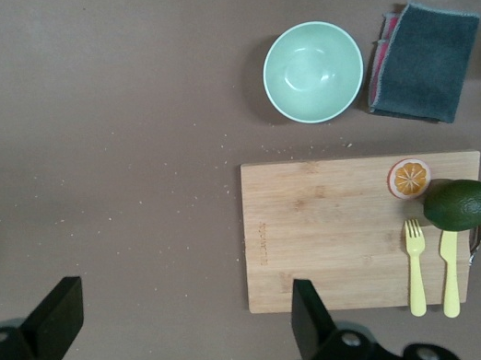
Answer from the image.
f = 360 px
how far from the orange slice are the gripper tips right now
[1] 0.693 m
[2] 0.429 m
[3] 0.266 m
[2]
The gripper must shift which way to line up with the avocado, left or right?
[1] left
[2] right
[2]
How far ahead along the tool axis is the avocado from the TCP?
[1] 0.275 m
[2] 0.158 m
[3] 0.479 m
[1]
